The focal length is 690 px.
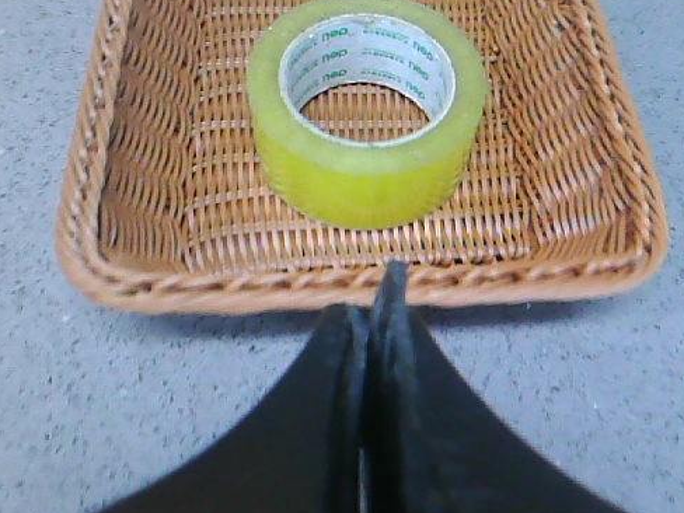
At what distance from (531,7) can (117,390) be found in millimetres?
282

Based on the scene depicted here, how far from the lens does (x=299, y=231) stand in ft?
1.06

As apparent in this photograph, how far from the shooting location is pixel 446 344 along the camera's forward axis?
316 mm

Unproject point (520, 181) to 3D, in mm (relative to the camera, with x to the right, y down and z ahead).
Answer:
(91, -38, 344)

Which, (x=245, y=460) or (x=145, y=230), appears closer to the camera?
(x=245, y=460)

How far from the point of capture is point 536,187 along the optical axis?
1.085 feet

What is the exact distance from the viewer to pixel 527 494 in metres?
0.07

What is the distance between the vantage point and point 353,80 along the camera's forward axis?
0.37 meters

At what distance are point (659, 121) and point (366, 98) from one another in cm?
16.9

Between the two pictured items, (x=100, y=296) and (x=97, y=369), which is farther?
(x=97, y=369)

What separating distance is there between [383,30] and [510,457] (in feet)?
0.94

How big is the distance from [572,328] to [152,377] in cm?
19.1

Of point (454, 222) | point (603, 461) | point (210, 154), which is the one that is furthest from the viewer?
point (210, 154)

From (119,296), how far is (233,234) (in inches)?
3.15

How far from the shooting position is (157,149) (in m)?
0.33

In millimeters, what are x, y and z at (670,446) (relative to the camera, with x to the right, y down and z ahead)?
(140, 81, 297)

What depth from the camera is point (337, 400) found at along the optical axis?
0.294 feet

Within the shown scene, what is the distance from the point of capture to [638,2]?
42.9 centimetres

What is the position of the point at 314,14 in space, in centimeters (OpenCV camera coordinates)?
(-1.3, -11.7, 32.7)

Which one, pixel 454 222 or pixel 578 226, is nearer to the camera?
pixel 578 226

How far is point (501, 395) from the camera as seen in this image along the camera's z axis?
30.7cm

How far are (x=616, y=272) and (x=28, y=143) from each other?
299mm

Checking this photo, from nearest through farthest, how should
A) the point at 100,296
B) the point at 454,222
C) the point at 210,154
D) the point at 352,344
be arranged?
the point at 352,344 < the point at 100,296 < the point at 454,222 < the point at 210,154
